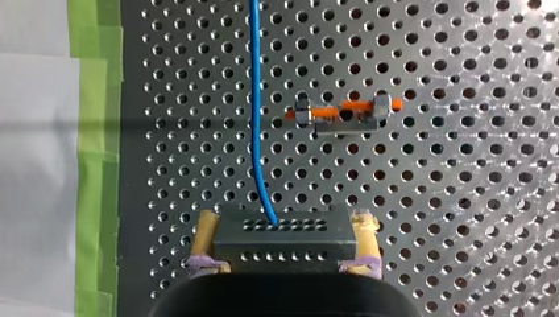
Farther one, the point at (442,258) or the connector at (284,245)? Reply in plain English.
The point at (442,258) sits farther back.
I want to know how far the point at (284,69) is from the connector at (284,245). Reply in plain English.
My estimate is 21.5 cm.
Determine the distance from the point at (442,258) to the point at (170,176). Reply in plain English.
Approximately 22.6 cm.
Give me the range from the camera to the point at (545,246). Reply in plain English.
28.4 cm or so.
What's the camera depth reading for the point at (197,89)? Reply in plain English.
Looks like 32.6 cm.
How far into the scene is the point at (96,173), counting from the camera? Reply in plain English.
Around 35.2 cm.
